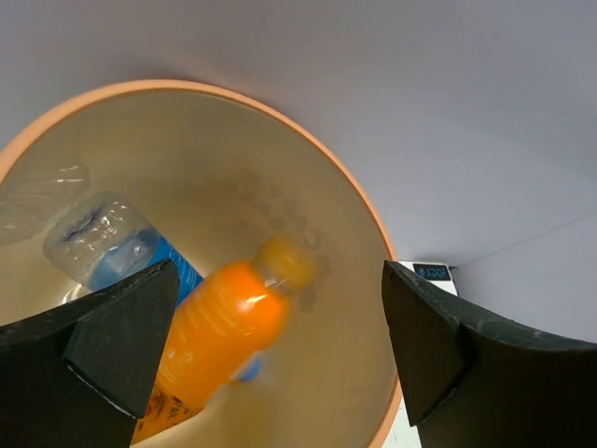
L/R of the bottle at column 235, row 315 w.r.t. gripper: left
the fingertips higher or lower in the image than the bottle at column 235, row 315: higher
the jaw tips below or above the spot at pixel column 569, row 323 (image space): above
